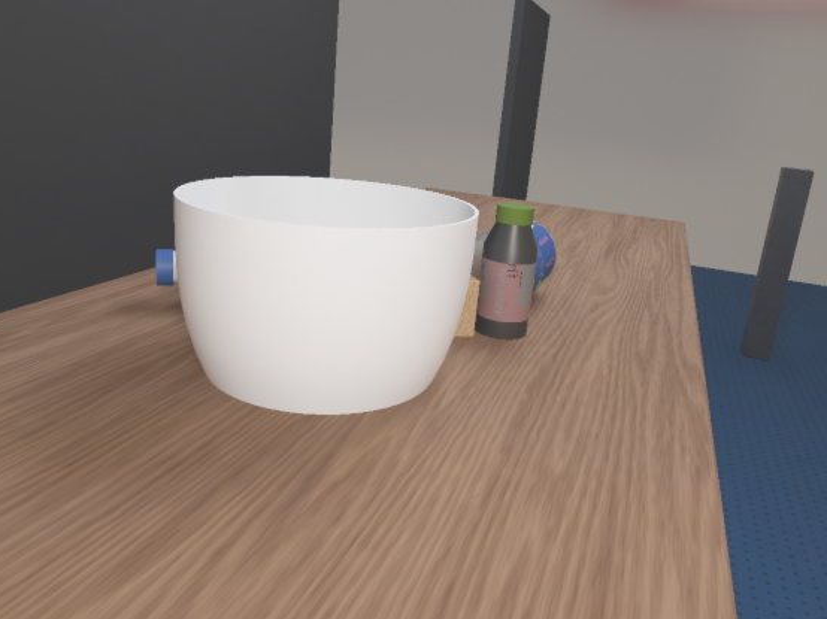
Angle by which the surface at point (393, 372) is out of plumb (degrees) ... 16
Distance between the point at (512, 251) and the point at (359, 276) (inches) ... 7.9
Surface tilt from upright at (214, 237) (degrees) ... 0
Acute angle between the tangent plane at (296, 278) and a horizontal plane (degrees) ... 89
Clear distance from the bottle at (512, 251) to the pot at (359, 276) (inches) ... 2.0
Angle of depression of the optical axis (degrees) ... 18
